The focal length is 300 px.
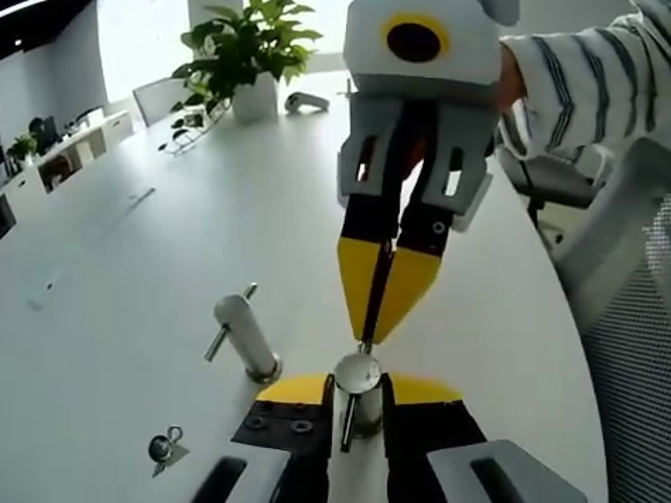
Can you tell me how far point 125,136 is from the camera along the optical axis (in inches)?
91.73

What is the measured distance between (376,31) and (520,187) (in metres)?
1.223

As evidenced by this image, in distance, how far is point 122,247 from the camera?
31.5 cm

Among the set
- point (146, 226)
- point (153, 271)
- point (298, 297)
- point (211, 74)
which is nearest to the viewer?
point (298, 297)

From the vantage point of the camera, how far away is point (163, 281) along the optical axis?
26.2cm

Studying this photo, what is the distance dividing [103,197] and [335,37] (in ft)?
7.252

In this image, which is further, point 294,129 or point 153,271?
point 294,129

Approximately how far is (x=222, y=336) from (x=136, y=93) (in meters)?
1.604

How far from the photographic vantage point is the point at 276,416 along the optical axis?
80 millimetres

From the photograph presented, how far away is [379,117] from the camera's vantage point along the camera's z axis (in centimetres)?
14.2

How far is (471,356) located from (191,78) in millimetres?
834

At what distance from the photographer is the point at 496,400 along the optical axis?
15.2cm

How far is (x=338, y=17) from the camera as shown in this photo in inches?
71.55

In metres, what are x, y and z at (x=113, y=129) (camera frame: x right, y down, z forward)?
(-2.237, -1.179, 2.181)

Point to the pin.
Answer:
[349, 424]

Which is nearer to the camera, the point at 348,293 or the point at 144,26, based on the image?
the point at 348,293

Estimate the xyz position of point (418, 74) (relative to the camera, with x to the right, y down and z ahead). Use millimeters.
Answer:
(37, -80, 113)

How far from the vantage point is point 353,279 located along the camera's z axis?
13.7 cm
